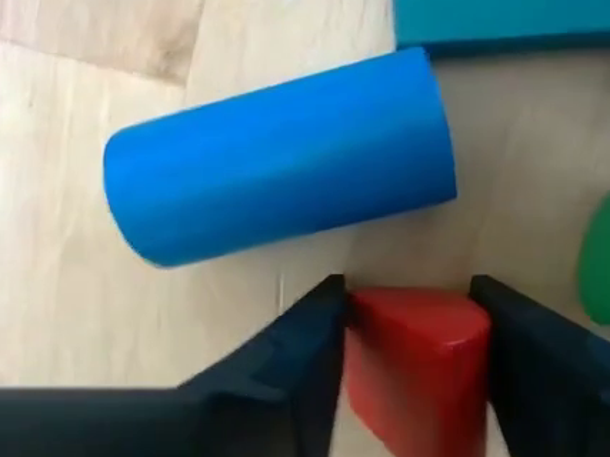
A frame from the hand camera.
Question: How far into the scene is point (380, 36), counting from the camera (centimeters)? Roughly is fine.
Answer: Somewhere near 10 cm.

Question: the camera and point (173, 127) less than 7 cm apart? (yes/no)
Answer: No.

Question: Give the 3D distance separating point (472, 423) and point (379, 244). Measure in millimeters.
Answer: About 43 mm.

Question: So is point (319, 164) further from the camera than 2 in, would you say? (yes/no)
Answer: Yes.

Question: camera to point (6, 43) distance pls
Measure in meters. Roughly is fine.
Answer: Around 0.12 m.

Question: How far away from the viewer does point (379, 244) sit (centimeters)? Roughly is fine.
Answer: About 11 cm.

